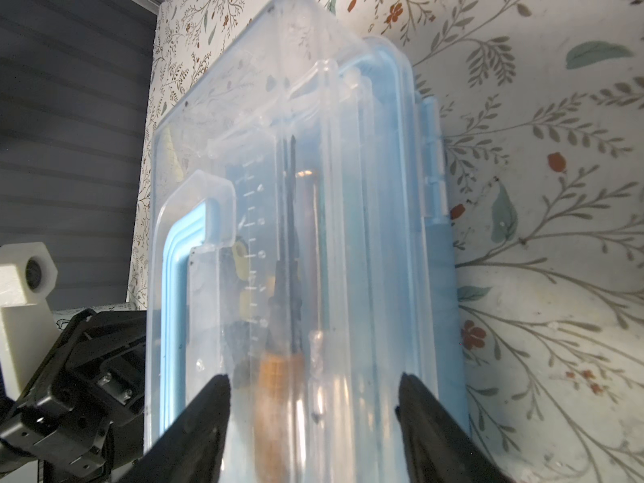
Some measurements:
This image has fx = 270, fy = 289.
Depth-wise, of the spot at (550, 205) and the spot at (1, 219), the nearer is the spot at (550, 205).
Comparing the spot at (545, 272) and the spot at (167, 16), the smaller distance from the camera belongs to the spot at (545, 272).
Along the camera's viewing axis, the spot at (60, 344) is 20.0 cm out.
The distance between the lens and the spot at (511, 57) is 15.1 cm.
